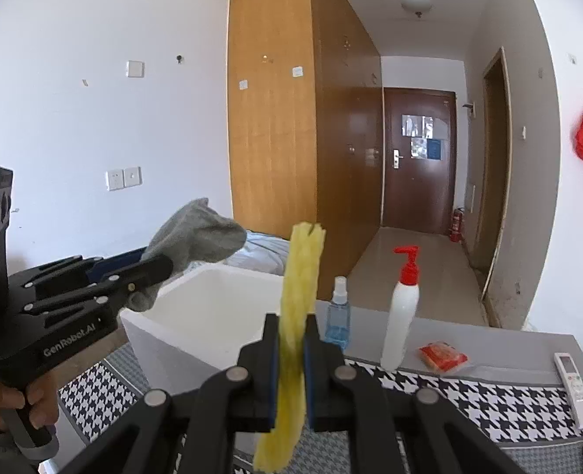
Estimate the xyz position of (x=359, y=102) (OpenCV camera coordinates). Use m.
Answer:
(0.608, -1.206, 2.135)

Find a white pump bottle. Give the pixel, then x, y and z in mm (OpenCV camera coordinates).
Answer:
(401, 313), at (152, 105, 338)

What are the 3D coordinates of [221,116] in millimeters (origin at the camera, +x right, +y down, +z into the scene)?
(-427, -751, 1506)

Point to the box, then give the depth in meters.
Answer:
[202, 309], 0.364 meters

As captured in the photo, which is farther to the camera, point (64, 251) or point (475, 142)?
point (475, 142)

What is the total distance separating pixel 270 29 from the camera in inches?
49.13

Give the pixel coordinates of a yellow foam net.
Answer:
[300, 305]

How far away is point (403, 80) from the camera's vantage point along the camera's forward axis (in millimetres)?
3047

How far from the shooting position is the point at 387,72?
309.8 centimetres

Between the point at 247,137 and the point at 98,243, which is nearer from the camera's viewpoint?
the point at 98,243

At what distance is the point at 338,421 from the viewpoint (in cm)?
5.8

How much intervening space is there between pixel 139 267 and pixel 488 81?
2.970 meters

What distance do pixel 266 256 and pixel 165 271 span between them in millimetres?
1249

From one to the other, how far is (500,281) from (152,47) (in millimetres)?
2550

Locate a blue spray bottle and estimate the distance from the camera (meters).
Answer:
(338, 318), 0.422 meters

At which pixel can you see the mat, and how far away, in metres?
(486, 397), 0.271 metres

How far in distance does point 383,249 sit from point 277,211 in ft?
5.786

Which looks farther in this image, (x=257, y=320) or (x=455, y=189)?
(x=455, y=189)

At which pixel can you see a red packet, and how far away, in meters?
[443, 355], 0.354 meters

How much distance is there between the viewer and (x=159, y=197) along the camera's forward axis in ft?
3.963

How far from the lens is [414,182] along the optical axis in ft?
11.183

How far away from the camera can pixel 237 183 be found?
1.667 metres

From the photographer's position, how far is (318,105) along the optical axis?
133.6 cm
